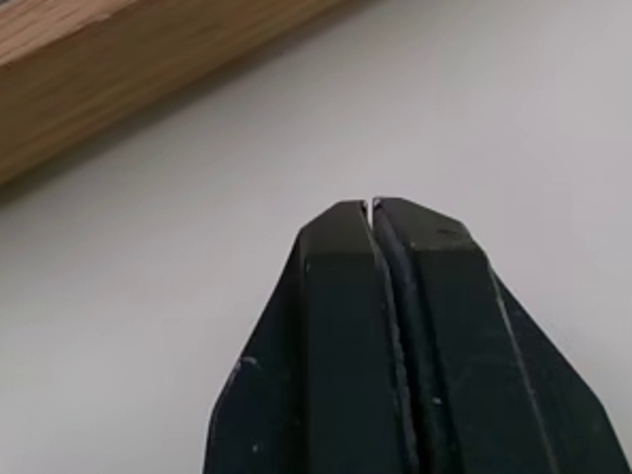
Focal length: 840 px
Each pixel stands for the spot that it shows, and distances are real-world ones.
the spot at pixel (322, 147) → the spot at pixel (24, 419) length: 5.8 centimetres
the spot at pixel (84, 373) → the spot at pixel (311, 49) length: 6.5 centimetres
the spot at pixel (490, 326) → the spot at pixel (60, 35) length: 7.0 centimetres
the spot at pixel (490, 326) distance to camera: 6.9 centimetres
